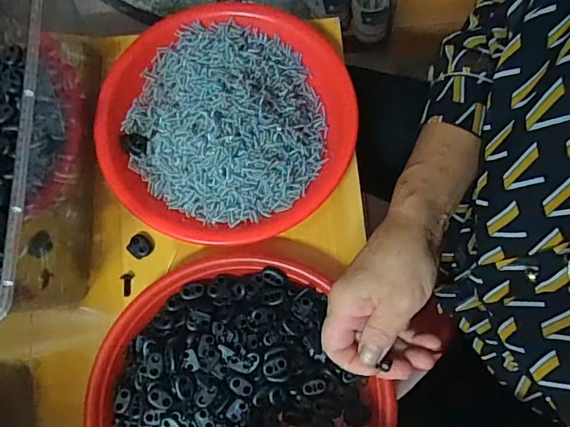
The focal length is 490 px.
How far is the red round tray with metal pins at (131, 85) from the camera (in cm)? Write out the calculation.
Edges: (93, 124), (357, 124)
Real size ≈ 23.1 cm
Size in the image = 357 - 93 = 264 px
Depth = focal length · real size / size in the image = 490 · 23.1 / 264 = 42.9 cm
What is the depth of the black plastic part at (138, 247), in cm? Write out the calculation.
Edges: (150, 235), (131, 255)
Real size ≈ 2.4 cm
Size in the image = √((150 - 131)² + (255 - 235)²) = 28 px
Depth = focal length · real size / size in the image = 490 · 2.4 / 28 = 42.0 cm
